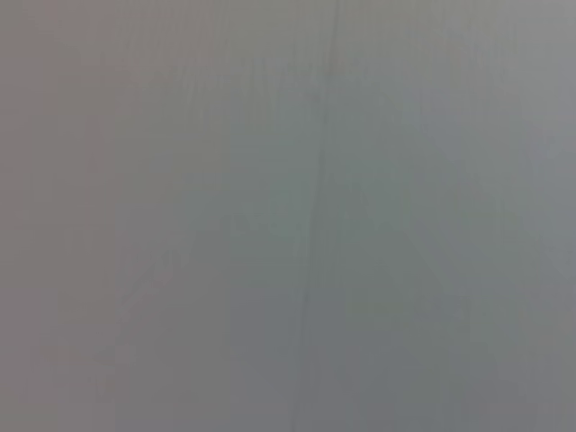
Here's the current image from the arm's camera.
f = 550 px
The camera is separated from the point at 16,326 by 39.2 cm.
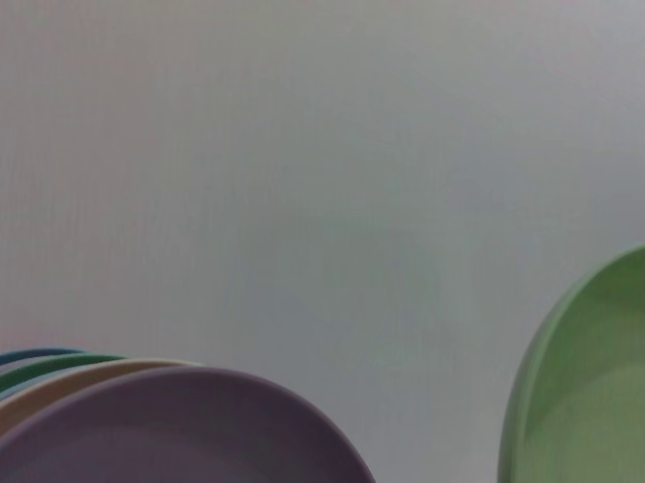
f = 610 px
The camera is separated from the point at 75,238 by 40.0 cm.
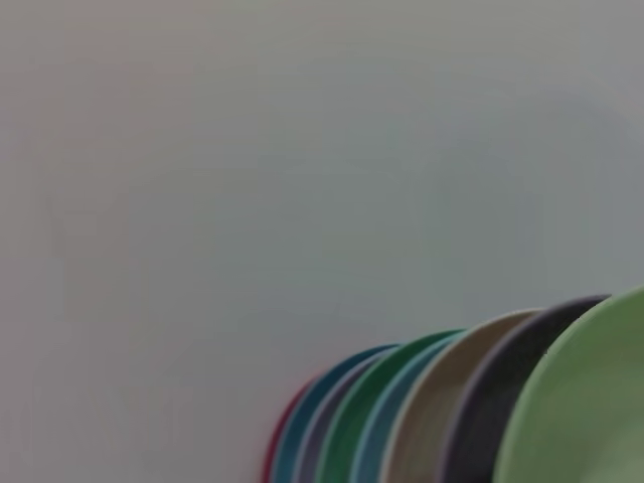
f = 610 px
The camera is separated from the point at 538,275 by 44.3 cm.
